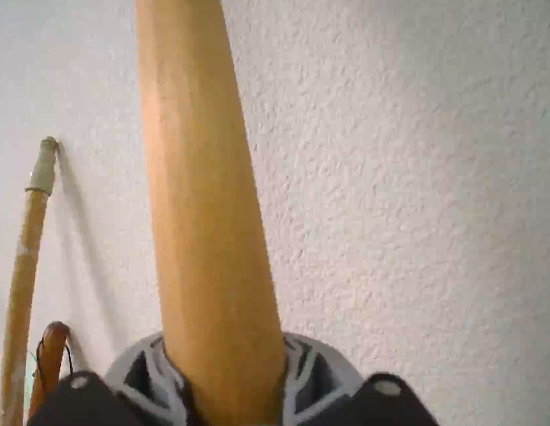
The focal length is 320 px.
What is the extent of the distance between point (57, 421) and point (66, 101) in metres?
0.39

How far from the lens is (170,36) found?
3.81 inches

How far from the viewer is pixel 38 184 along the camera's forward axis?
31.4 centimetres

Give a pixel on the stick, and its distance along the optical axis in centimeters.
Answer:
(201, 186), 8.4 centimeters

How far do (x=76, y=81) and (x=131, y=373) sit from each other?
0.36m

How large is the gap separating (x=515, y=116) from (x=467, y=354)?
0.13m

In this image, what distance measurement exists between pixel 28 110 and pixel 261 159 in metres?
0.38

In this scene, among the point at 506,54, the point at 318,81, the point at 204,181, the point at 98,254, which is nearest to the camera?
the point at 204,181

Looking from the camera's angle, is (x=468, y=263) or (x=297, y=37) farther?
(x=297, y=37)

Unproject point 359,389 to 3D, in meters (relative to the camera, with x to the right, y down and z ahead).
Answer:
(0.021, 0.043, 0.076)

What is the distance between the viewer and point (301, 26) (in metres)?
0.21

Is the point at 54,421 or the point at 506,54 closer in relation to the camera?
the point at 54,421

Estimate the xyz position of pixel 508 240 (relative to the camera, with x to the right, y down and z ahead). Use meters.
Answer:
(0.126, 0.014, 0.168)

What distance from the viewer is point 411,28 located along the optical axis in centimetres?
18.1

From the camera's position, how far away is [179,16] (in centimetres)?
9.9

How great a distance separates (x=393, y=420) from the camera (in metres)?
0.06

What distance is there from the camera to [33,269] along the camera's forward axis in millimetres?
295

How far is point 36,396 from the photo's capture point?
32.0cm
